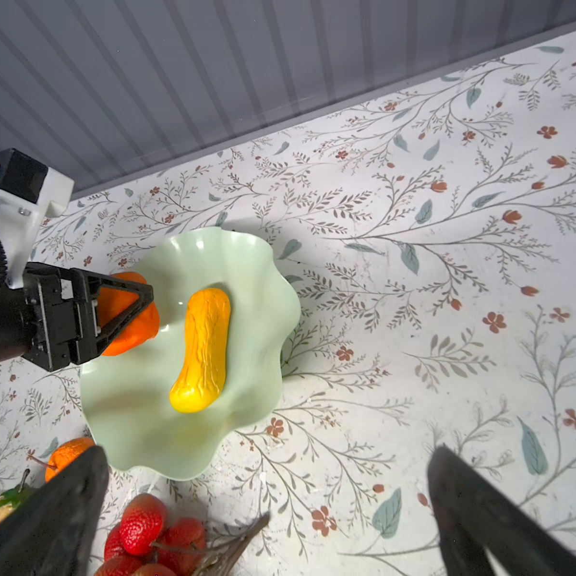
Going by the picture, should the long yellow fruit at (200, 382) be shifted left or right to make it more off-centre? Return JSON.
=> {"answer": "left"}
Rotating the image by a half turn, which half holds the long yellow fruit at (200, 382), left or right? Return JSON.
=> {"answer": "right"}
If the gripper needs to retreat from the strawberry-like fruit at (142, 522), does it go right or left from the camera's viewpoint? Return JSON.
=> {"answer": "right"}
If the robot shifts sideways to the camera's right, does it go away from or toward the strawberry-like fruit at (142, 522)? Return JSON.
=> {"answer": "away from"}
